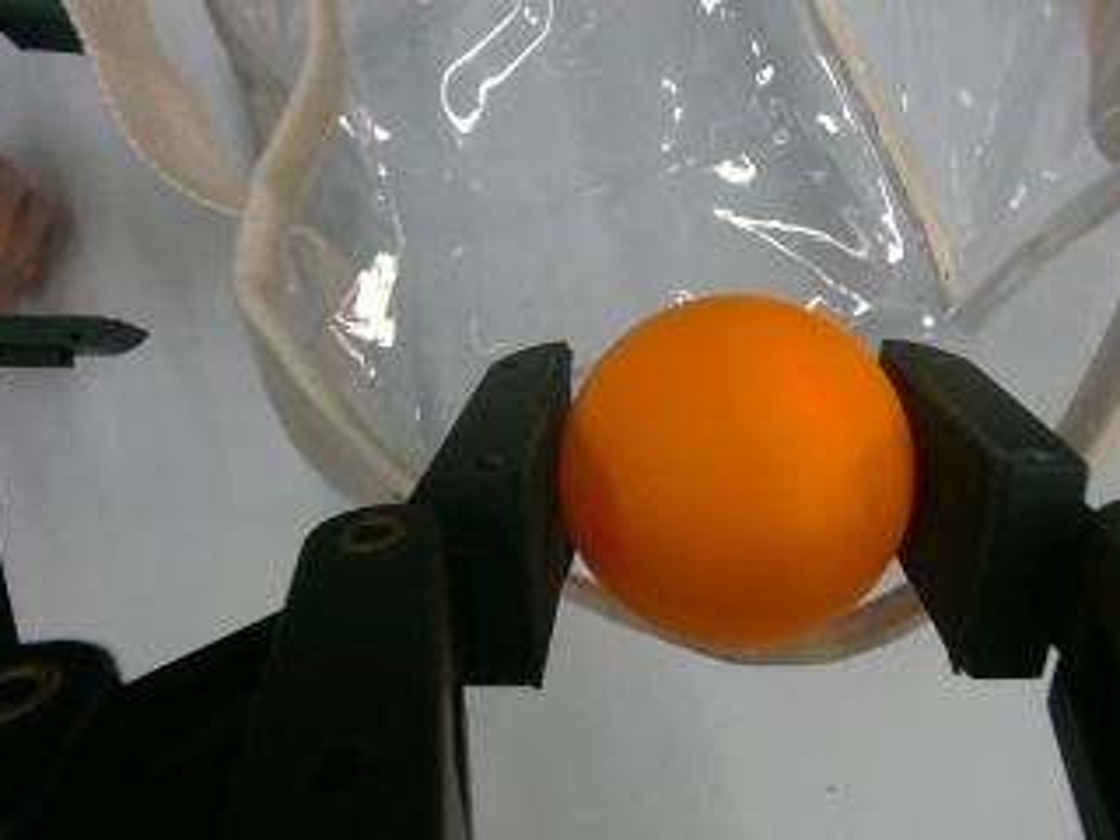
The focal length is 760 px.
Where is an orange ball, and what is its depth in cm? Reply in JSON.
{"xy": [736, 456], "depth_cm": 8.4}
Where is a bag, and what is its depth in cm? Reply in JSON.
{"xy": [943, 166], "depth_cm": 31.6}
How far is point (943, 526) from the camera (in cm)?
8.7
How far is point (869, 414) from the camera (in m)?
0.09
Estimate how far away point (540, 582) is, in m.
0.08
